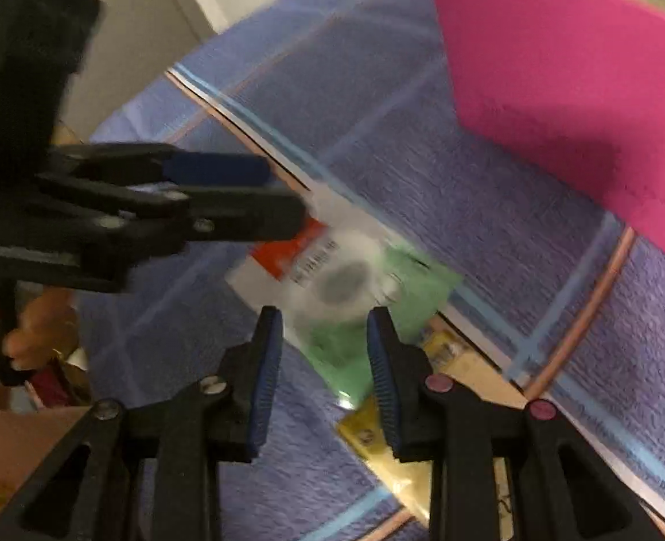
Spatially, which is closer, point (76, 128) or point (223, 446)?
point (223, 446)

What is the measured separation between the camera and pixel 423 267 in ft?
0.511

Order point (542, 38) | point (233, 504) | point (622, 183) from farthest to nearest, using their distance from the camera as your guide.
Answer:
point (233, 504)
point (622, 183)
point (542, 38)

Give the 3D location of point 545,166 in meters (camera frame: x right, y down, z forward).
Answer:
(0.115, -0.052, 0.159)

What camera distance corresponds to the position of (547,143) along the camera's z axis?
0.475 ft

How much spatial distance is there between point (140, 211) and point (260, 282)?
9.5cm

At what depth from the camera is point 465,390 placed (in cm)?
8.0

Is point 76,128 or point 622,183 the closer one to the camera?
point 622,183

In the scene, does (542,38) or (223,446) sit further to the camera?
(542,38)

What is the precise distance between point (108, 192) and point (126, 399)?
149 mm

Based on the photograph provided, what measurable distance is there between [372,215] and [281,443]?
0.410ft

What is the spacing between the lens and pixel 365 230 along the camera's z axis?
0.180 m

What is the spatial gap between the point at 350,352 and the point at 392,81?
0.194m

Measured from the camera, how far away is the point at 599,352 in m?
0.118

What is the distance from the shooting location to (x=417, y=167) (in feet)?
0.628

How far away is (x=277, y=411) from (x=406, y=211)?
120 millimetres

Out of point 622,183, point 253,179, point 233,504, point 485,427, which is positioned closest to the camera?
point 485,427

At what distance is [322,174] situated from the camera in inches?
8.38

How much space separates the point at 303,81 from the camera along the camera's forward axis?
0.877 feet

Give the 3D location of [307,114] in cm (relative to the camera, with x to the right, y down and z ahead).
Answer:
(-1.9, -11.6, 24.6)

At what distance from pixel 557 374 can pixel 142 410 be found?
148mm

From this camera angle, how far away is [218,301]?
19.7 cm

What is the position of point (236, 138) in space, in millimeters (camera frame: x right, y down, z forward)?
(-77, -105, 262)
